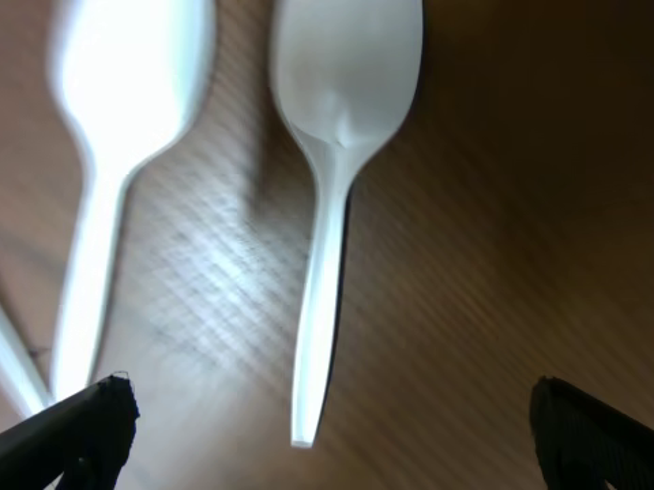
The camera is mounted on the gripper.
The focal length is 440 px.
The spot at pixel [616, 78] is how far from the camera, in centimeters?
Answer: 11.6 cm
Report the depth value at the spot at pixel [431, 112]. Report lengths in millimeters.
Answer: 121 mm
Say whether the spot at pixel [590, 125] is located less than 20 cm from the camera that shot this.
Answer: yes
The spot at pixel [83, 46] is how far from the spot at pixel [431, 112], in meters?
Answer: 0.096 m
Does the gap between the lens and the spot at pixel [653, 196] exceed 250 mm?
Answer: no
